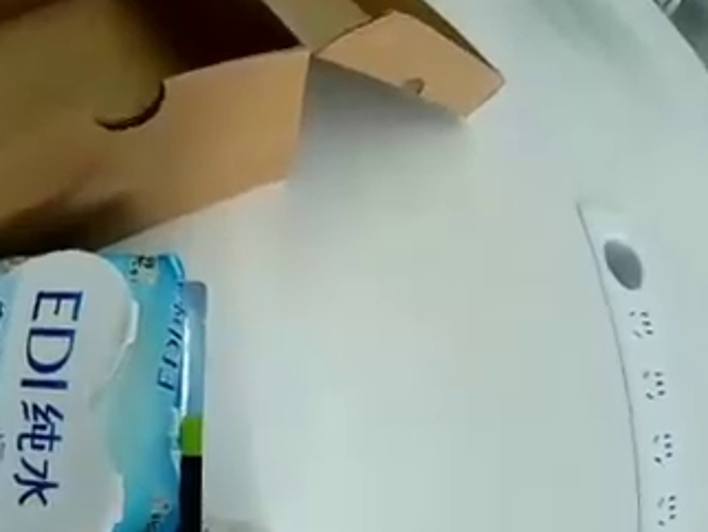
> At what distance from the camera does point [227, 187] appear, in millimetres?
230 millimetres.
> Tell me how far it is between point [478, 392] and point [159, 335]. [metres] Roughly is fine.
0.16 metres.
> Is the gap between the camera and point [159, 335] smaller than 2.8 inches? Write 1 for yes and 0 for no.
0
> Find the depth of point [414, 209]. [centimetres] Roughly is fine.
27 centimetres.
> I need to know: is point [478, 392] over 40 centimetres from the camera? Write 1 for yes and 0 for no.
0
